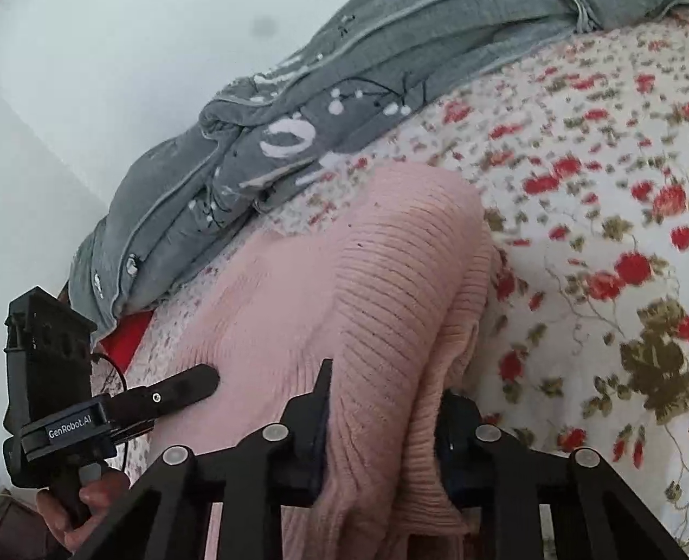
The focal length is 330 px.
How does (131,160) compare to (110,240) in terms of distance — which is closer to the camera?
(110,240)

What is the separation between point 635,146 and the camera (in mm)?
125

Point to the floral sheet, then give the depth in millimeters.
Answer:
(646,241), 94 millimeters

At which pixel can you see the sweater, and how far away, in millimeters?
(375,284), 93 millimeters

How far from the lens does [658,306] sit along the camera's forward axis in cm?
7.8

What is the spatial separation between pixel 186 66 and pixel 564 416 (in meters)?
1.041

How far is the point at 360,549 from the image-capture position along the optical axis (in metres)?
0.068

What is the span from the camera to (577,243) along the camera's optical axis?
12.1 cm

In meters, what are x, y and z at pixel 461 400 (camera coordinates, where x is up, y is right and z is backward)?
(-0.035, 0.033, -0.088)

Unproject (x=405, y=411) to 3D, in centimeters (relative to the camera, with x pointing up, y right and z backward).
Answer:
(-3.5, 1.5, -8.2)

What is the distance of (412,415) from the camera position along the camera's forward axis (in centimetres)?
8.4

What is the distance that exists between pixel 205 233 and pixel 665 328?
0.707 metres

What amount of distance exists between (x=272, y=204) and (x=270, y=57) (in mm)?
439

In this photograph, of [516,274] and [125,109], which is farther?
[125,109]

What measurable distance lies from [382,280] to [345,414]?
0.038 m

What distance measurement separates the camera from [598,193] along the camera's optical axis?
0.128 m

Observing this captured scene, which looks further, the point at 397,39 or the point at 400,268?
the point at 397,39

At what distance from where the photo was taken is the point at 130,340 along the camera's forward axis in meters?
0.883

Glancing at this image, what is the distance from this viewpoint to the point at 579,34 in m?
0.255
